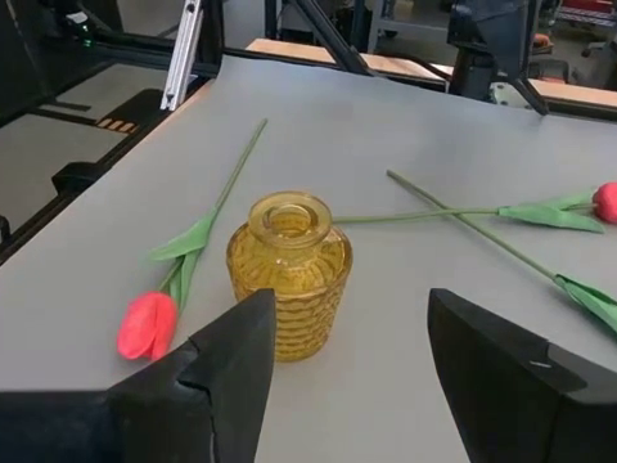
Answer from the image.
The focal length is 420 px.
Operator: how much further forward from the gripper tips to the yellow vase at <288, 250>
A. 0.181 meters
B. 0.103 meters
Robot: B
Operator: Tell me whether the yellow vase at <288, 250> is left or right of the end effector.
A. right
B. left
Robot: B
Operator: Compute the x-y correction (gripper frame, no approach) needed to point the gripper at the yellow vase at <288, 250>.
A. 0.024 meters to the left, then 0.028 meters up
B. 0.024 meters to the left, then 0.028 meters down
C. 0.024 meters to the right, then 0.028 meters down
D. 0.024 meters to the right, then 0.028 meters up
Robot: B
